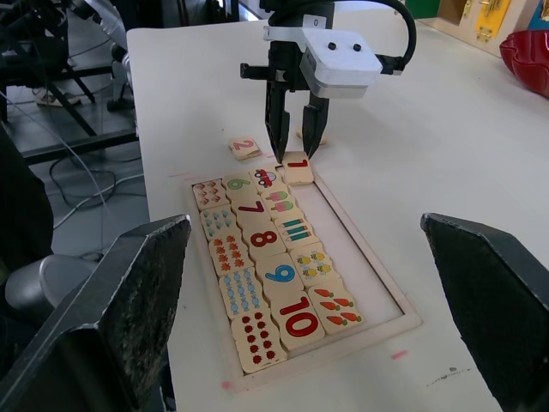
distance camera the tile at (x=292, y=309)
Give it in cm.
About 22.6 centimetres.
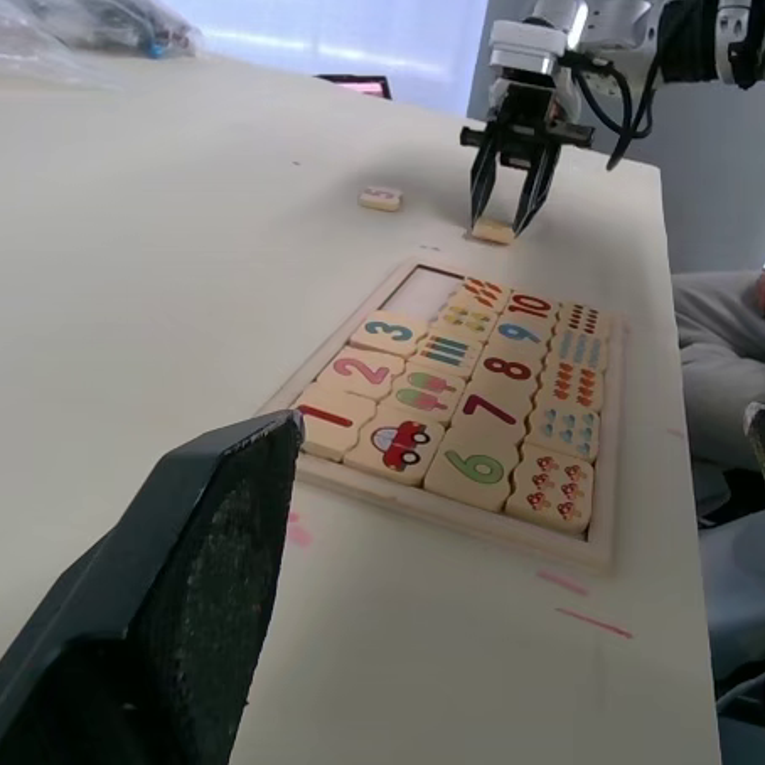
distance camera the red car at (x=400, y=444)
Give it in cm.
About 23.3 centimetres.
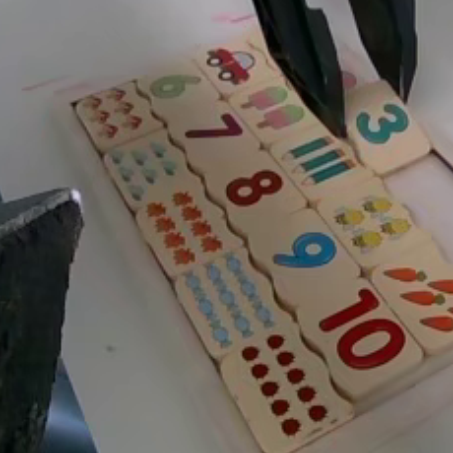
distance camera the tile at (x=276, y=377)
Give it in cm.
About 22.8 centimetres.
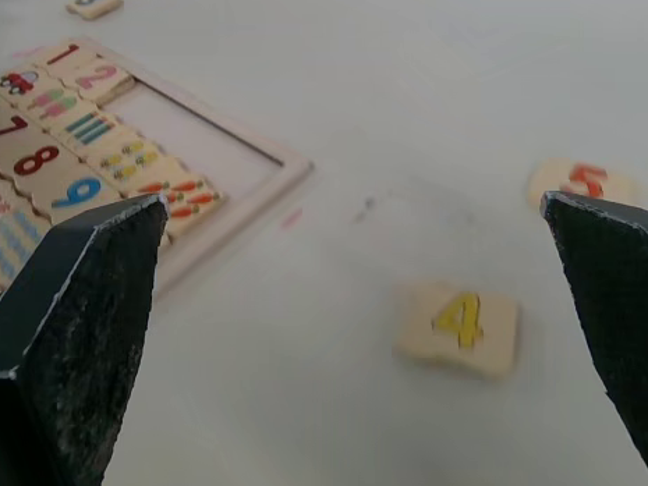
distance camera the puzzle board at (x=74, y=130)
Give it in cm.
About 26.5 centimetres.
